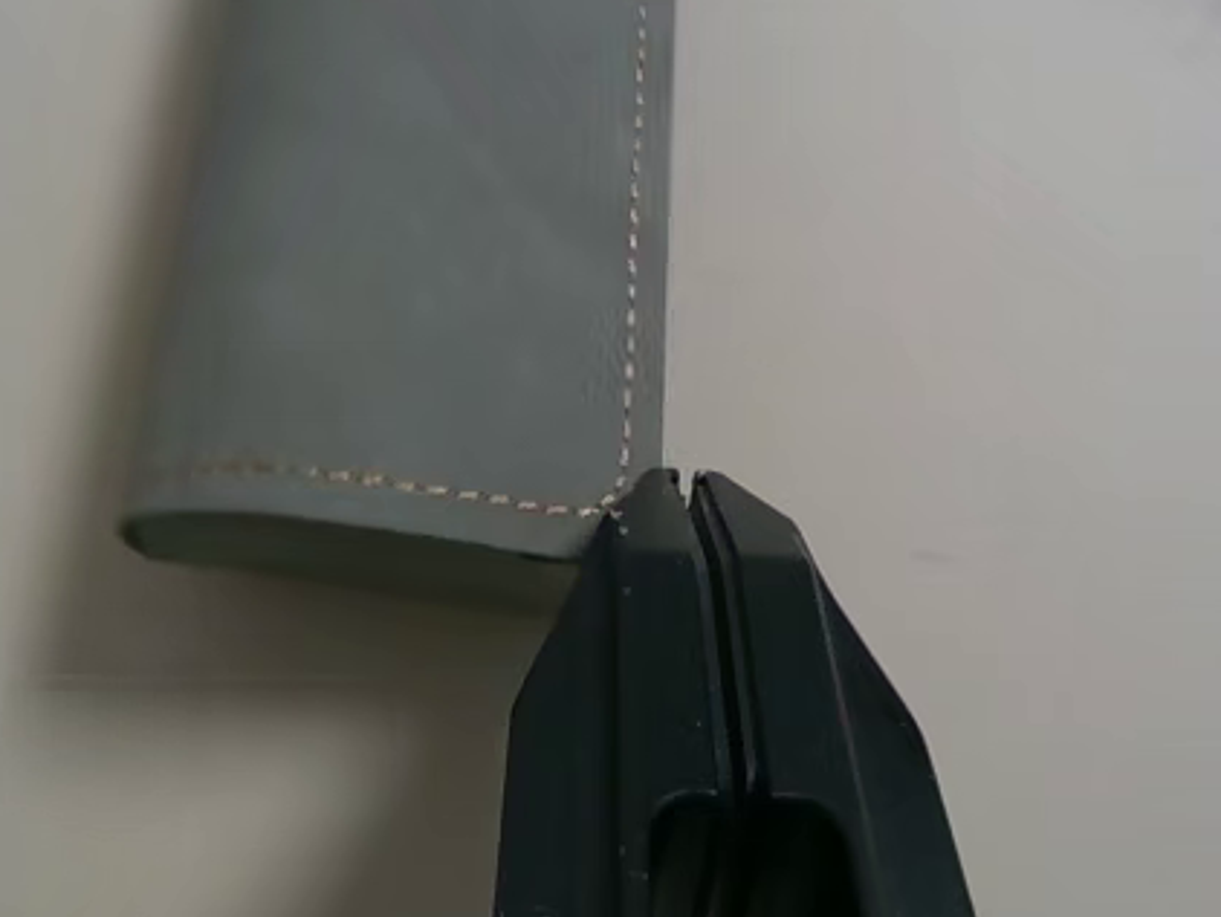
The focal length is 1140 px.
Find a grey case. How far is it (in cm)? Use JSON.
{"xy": [412, 383], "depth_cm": 12.5}
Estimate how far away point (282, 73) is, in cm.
13.6
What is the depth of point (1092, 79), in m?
0.21
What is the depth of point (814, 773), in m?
0.08
